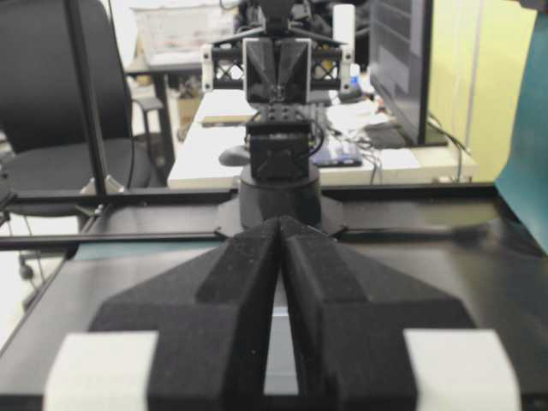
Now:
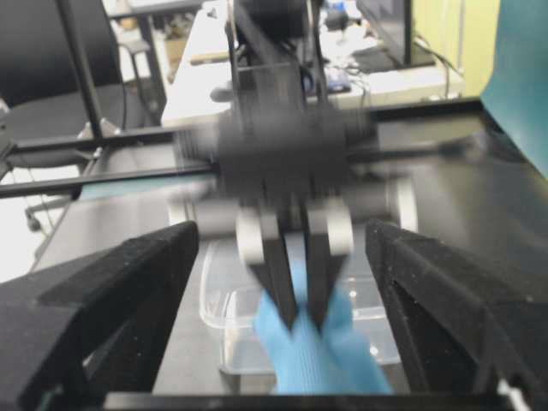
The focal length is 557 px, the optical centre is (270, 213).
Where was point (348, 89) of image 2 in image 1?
[359, 163]
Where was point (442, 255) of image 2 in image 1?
on the gripper
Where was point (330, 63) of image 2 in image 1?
[342, 136]
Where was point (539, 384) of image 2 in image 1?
on the gripper
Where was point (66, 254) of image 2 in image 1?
[53, 318]
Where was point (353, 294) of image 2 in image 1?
hidden
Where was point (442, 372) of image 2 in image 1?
on the gripper
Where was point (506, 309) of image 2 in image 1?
on the gripper
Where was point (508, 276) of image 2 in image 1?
on the gripper
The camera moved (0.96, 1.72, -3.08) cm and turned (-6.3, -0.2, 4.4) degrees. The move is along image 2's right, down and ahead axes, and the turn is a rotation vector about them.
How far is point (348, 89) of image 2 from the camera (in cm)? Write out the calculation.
In image 1: (359, 163)
Lens distortion: small
Corrected for the turn = (359, 163) rotated by (6.3, 0.2, -4.4) degrees = (356, 93)
Parallax in x = 356 - 348 = 8 px, too small to triangulate
Depth by eye ≈ 108.7 cm
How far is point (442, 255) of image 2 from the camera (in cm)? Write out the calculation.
In image 1: it moves with the camera, so can't triangulate
Depth by eye ≈ 11.2 cm
